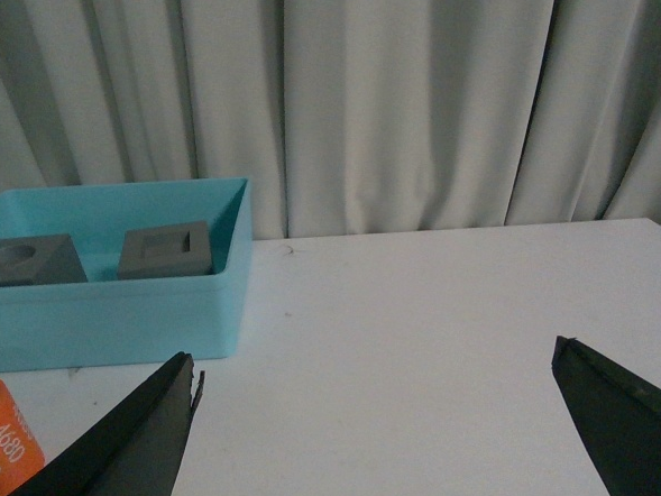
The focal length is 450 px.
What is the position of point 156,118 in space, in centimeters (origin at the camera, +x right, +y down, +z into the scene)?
(-20.7, -15.5, 52.9)

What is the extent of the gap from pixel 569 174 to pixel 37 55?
685 millimetres

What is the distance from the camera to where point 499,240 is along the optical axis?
622 millimetres

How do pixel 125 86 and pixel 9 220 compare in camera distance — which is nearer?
pixel 125 86

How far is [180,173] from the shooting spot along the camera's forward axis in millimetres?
577

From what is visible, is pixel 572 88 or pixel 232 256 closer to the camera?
pixel 232 256

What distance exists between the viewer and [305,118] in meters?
0.542

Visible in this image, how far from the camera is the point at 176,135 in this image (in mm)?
549

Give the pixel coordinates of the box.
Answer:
[108, 311]

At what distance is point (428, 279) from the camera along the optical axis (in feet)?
1.790

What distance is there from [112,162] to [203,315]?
0.957 feet

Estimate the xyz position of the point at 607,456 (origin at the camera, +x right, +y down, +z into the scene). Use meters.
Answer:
(0.053, 0.040, 0.085)

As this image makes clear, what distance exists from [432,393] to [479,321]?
12.0 cm

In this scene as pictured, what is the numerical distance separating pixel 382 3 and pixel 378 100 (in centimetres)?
10.5

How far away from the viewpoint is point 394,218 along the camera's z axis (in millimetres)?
643

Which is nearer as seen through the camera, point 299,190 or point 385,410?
point 385,410

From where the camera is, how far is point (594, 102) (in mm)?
563

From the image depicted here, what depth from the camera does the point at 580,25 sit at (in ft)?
1.682
